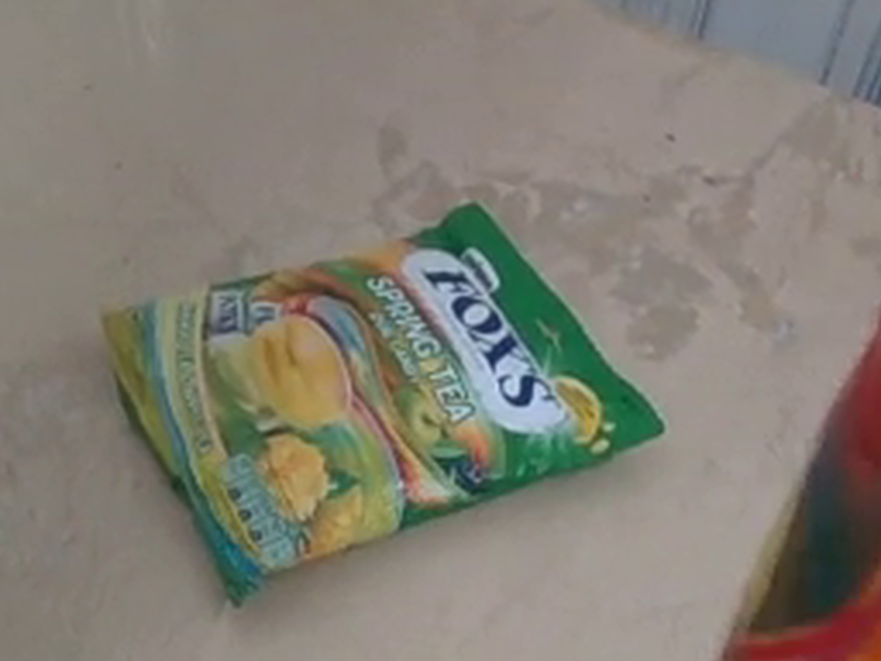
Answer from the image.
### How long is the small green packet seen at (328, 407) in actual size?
Approximately 163 millimeters.

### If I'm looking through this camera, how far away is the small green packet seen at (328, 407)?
Approximately 458 millimeters.

